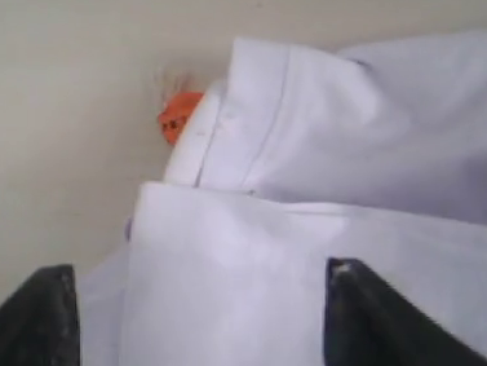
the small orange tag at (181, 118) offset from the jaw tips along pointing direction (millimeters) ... 136
